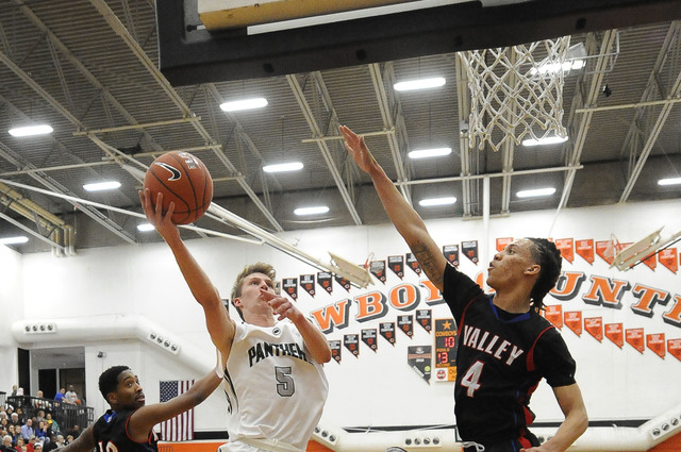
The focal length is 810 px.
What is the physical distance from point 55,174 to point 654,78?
14.5m

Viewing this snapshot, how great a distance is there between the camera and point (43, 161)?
1964 centimetres

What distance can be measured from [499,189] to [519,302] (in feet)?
60.8

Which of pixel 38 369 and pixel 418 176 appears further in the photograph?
pixel 38 369

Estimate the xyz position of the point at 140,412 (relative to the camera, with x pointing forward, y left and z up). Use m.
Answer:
(4.86, 1.20, -1.12)

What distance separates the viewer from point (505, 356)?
350 centimetres

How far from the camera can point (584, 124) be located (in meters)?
17.1

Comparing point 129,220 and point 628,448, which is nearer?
point 628,448

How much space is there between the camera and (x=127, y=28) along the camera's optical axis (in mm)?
14070

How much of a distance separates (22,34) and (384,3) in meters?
13.1

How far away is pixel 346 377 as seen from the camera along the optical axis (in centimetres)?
2141

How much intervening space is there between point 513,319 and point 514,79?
10531 millimetres

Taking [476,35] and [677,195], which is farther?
[677,195]

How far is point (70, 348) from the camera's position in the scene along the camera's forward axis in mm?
23781

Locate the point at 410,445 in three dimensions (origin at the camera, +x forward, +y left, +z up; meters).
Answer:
(19.88, -1.71, -5.37)

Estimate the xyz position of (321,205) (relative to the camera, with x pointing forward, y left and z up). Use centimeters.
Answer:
(2247, 52, 56)

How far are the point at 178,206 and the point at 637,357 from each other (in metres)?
18.4

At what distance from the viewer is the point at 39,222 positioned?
23141mm

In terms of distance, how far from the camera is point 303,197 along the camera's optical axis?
893 inches

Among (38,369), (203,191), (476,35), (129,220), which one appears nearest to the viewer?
(476,35)

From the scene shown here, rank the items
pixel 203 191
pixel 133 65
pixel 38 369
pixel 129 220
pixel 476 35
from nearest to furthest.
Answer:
pixel 476 35, pixel 203 191, pixel 133 65, pixel 129 220, pixel 38 369

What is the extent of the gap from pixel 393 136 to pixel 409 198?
3798mm

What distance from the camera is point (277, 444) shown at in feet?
12.7
